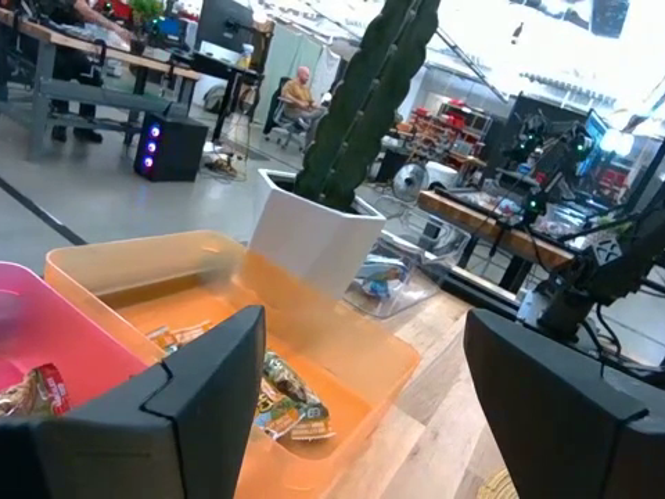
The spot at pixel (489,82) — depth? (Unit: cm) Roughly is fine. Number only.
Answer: 450
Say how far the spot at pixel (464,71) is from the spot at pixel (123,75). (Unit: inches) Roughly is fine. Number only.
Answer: 126
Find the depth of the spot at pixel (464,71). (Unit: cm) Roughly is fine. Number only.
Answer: 457
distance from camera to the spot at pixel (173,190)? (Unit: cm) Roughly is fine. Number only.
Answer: 326
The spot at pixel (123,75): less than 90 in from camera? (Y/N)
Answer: N
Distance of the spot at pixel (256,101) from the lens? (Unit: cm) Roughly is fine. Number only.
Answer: 450
